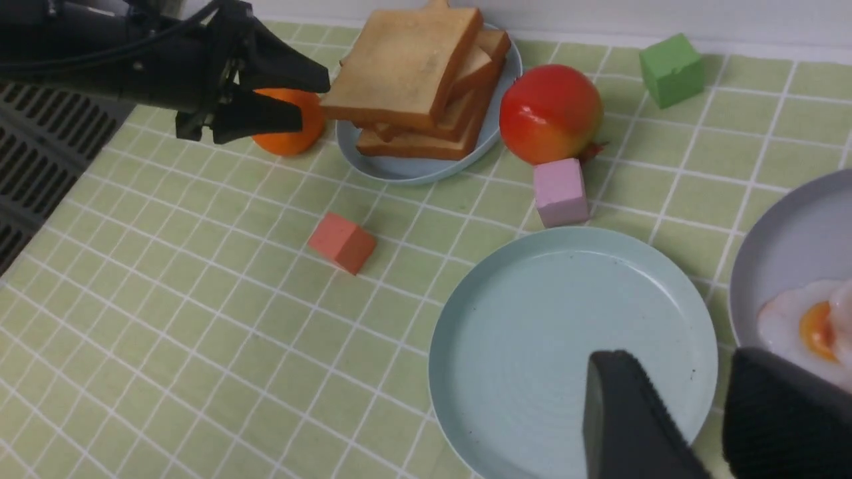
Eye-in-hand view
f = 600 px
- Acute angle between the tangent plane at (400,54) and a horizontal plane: 1°
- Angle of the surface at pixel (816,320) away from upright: 79°
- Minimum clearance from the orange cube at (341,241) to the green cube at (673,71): 0.248 m
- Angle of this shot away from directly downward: 39°
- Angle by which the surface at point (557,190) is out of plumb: 85°
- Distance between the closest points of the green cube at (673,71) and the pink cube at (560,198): 0.083 m
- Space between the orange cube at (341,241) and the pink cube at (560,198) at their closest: 0.146 m
